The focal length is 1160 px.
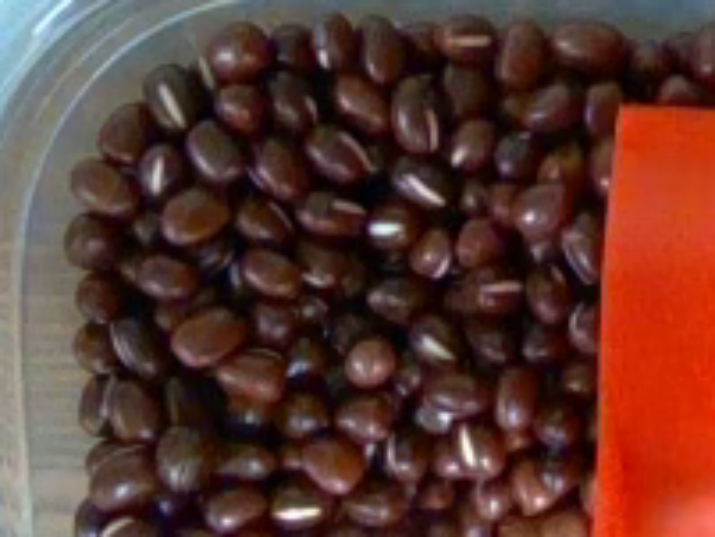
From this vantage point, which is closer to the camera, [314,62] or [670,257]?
[670,257]

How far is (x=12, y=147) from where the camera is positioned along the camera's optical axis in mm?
132

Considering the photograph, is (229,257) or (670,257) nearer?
(670,257)

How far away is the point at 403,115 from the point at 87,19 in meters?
0.034

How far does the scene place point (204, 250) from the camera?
138mm

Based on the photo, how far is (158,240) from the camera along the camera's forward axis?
5.45 inches

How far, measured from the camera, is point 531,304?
0.127 metres

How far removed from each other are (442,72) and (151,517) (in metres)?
0.061

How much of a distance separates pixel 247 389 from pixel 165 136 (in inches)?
1.18

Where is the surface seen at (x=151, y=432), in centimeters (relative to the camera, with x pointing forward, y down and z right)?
(14.1, 1.9, -2.3)

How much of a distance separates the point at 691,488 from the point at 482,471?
3.4 centimetres

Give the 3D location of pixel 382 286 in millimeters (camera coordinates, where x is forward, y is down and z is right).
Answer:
(135, 2, 3)

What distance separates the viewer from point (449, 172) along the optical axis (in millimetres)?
131

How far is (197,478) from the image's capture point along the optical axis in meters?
0.137

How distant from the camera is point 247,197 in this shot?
13.7 cm

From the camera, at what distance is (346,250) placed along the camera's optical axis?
0.136 meters

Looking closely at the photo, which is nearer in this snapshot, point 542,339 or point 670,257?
point 670,257

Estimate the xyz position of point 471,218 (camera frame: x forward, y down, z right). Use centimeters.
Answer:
(13.1, -0.6, 1.3)

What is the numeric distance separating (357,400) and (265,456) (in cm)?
1.3

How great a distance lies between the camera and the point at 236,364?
137 millimetres
